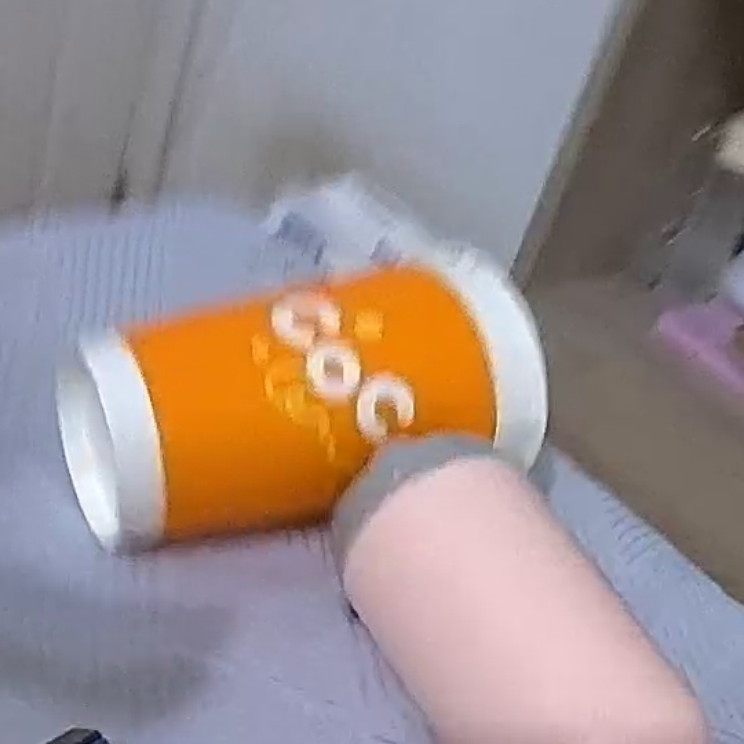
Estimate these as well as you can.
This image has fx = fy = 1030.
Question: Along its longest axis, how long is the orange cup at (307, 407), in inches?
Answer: About 6.2 inches

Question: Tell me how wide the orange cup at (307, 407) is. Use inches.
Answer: About 2.8 inches

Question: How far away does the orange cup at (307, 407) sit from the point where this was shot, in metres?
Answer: About 0.294 metres

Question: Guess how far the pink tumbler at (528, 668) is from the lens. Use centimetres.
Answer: About 26.0 centimetres

